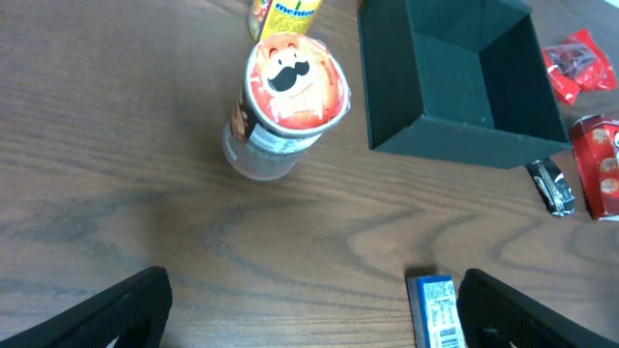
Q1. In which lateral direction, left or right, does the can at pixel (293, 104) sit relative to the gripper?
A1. left

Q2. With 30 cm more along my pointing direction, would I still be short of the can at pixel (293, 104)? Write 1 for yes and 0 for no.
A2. 0

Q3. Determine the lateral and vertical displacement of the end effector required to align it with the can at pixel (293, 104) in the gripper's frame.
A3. 1.1 cm to the left, 2.4 cm up

